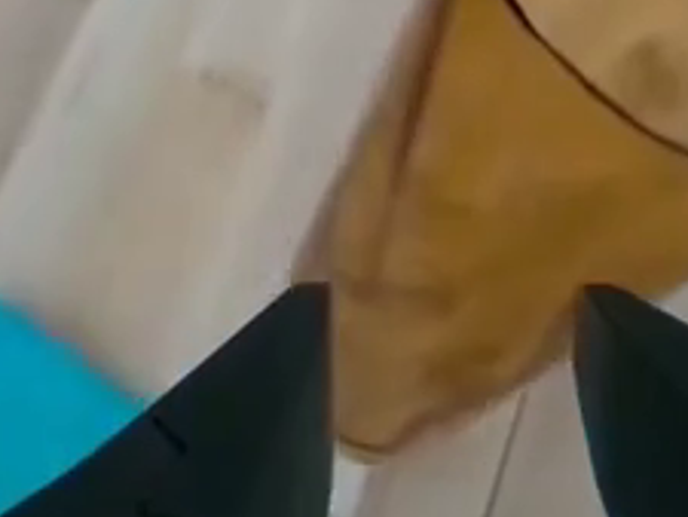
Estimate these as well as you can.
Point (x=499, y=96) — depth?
176 mm.

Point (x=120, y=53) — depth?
416 mm.

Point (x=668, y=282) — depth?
191 mm.

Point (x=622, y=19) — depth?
217 mm.

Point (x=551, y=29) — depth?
219 mm.

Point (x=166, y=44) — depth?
416 mm.

